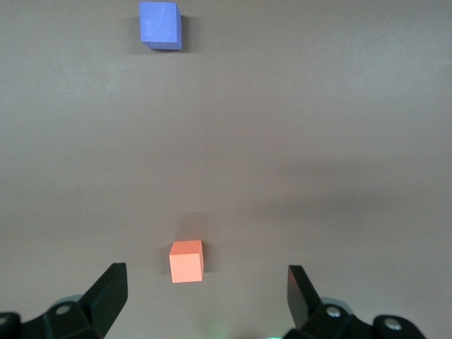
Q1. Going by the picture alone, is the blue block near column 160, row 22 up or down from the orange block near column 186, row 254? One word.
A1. up

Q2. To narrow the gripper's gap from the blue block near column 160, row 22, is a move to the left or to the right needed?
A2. left

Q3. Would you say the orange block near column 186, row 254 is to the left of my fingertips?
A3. yes

